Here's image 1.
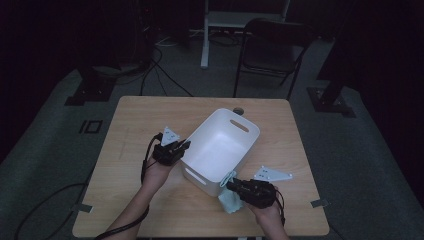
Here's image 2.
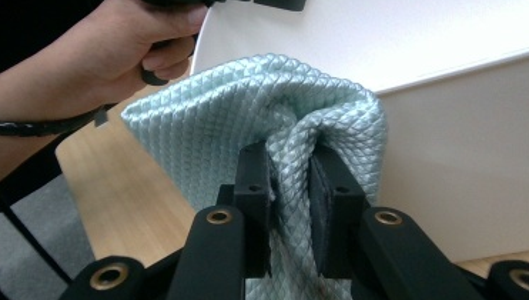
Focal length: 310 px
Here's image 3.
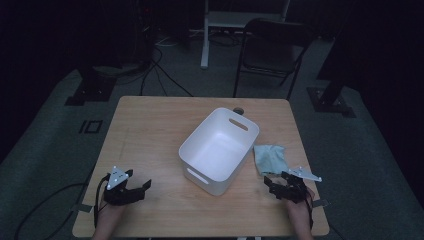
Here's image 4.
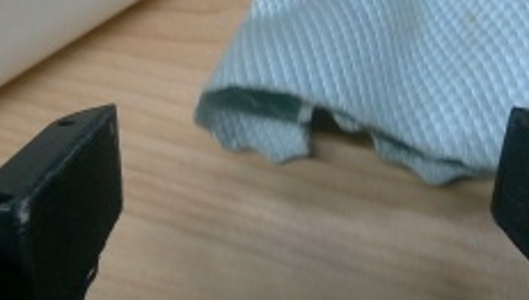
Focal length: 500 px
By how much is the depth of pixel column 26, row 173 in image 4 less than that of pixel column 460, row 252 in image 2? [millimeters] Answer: 110 millimetres.
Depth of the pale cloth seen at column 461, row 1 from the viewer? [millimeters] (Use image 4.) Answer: Approx. 146 millimetres.
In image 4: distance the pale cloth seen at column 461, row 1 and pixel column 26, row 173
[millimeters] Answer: Approx. 128 millimetres.
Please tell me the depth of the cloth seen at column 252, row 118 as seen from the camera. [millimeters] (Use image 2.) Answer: Approx. 94 millimetres.
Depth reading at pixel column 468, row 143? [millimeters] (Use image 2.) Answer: Approx. 137 millimetres.
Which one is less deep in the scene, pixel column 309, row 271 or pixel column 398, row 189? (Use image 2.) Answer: Pixel column 309, row 271.
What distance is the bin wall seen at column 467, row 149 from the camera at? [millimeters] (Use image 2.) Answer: Approx. 139 millimetres.
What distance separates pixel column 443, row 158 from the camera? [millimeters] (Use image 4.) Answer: Approx. 126 millimetres.
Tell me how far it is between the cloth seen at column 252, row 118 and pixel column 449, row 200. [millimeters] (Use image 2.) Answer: Approx. 122 millimetres.
